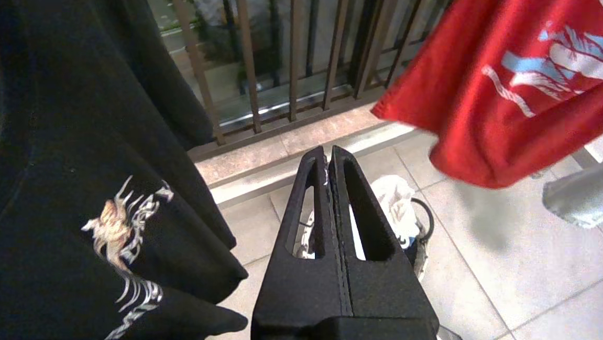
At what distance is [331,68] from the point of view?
1.055m

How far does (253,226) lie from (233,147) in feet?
1.064

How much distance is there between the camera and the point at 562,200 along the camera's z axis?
3.127 ft

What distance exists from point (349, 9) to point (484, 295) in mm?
1110

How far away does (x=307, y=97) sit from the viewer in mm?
1179

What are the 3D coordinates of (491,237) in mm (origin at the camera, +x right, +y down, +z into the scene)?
(752, 269, 1344)

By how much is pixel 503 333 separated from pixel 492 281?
0.179 m

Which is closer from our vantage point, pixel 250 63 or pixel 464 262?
pixel 250 63

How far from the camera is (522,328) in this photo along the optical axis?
1.223 m

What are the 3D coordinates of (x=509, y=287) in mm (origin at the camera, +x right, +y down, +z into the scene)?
(785, 442, 1275)

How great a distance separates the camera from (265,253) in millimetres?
1252

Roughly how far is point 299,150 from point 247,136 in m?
0.183

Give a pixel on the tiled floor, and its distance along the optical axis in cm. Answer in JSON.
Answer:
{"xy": [511, 252], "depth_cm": 132.8}

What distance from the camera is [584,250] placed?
1355 mm

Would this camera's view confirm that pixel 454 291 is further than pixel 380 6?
Yes

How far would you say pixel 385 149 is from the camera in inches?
57.77

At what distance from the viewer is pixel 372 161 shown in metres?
1.442
